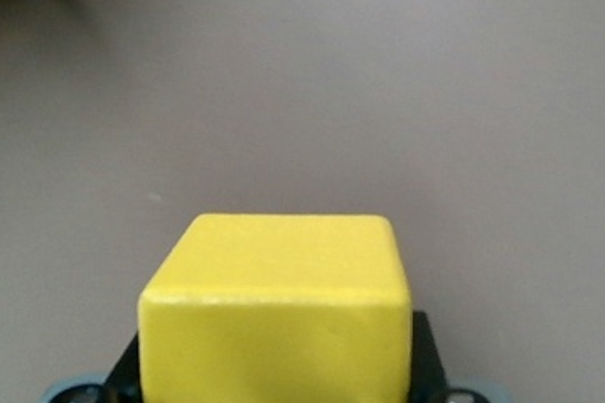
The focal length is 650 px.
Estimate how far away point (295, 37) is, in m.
0.36
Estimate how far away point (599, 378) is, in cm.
35.0
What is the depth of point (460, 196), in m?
0.35
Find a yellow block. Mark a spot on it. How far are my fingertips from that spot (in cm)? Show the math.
Where the fingertips would meet: pixel (293, 346), depth: about 16.4 cm
Yellow block: pixel (273, 317), depth: about 12.4 cm
Forward = object depth - fingertip depth = 12.4 - 16.4 = -4.0 cm
Right of the fingertips: about -0.1 cm
Down from the fingertips: about -2.0 cm
Total distance = sqrt(forward^2 + right^2 + down^2) = sqrt((-4.0)^2 + (-0.1)^2 + (-2.0)^2) = 4.5 cm
